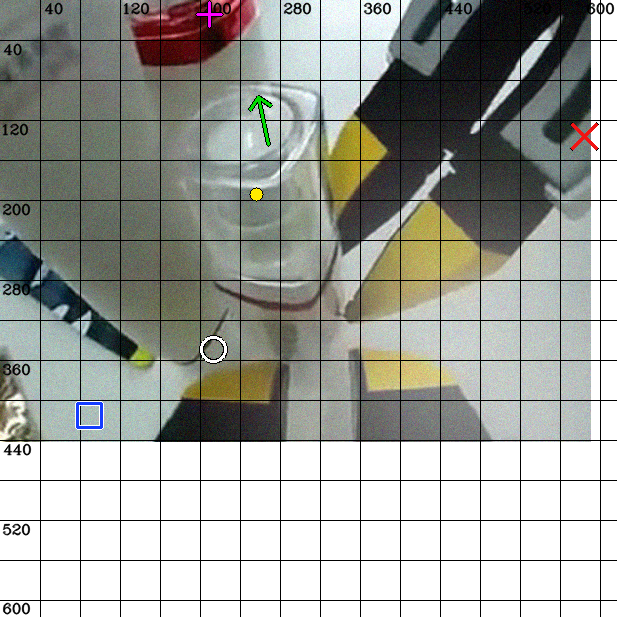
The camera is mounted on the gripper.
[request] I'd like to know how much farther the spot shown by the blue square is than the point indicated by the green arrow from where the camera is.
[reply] 7.9 centimeters
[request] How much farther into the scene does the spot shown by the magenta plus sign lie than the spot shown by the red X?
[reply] 2.5 centimeters
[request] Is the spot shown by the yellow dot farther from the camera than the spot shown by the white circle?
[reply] No
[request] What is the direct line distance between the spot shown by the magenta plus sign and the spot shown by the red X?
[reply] 9.5 centimeters
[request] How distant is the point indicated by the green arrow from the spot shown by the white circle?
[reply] 12.7 centimeters
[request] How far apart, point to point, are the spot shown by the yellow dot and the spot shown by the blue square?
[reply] 15.5 centimeters
